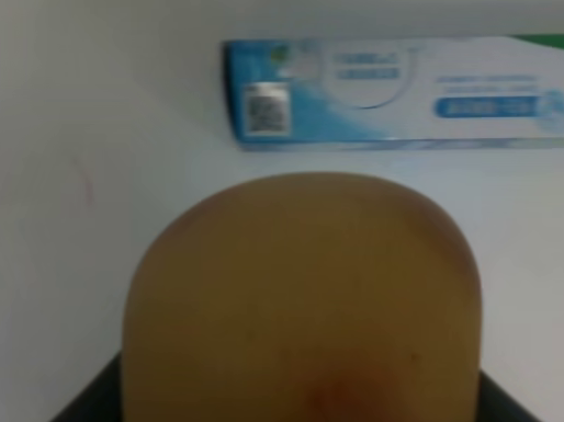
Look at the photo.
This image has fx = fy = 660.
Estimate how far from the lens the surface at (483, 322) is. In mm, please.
The depth of the surface at (483, 322) is 321 mm.
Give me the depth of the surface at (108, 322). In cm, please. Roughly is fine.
The camera is separated from the surface at (108, 322) by 32 cm.
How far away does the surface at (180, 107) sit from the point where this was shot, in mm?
From where the picture was taken, the surface at (180, 107) is about 325 mm away.
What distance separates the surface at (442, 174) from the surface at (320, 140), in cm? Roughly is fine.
The actual distance between the surface at (442, 174) and the surface at (320, 140) is close to 8 cm.
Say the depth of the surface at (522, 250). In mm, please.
The estimated depth of the surface at (522, 250) from the camera is 323 mm.
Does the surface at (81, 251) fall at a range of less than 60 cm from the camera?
Yes.
